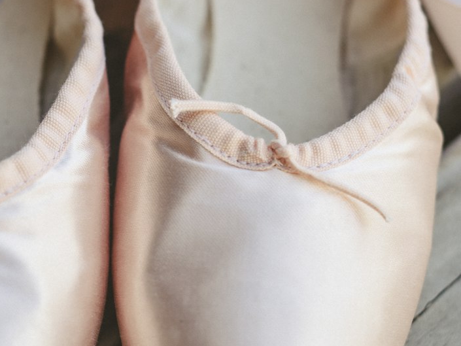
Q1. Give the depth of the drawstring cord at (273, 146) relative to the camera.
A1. 0.343 m.

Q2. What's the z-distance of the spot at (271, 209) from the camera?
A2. 0.340 m.

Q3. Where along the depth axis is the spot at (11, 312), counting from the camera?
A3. 0.333 m.

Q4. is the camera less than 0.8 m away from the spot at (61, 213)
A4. Yes.

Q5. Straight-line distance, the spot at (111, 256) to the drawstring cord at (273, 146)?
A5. 0.053 m.

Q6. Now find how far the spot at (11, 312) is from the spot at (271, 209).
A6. 0.067 m.

